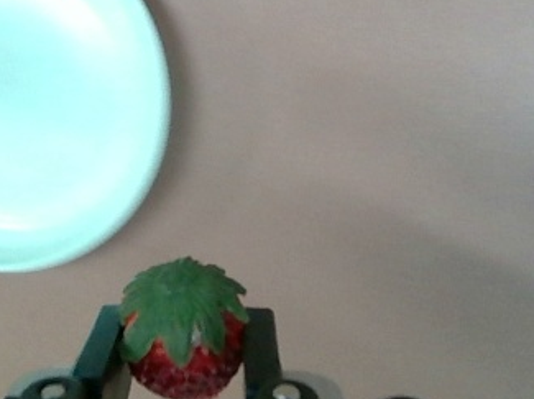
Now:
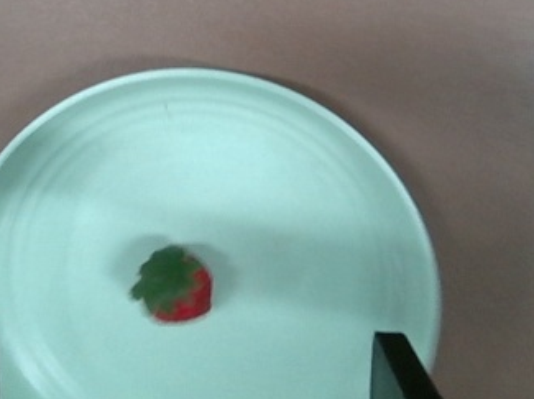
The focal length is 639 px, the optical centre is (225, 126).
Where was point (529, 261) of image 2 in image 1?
[263, 122]
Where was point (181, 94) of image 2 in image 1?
out of view
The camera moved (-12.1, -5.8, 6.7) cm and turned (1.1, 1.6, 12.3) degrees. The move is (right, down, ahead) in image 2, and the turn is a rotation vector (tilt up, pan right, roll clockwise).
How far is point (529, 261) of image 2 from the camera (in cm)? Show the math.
Same point in image 1: (263, 122)
Lens distortion: small
Corrected for the turn = (263, 122) rotated by (-1.1, -1.6, -12.3) degrees = (245, 128)
Disparity in x = 245 - 529 = -284 px
Pixels from centre = 245 - 225 = 20 px
Depth = (focal length * move right - pixels from centre * move ahead) / disparity = (639 * (-12.1) - 20 * 6.7) / (-284) = (-7731.9 - 134) / (-284) = -7865.9 / (-284) = 27.7 cm
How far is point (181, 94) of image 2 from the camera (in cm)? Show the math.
Same point in image 1: out of view, so can't triangulate
Depth ≈ 25.6 cm
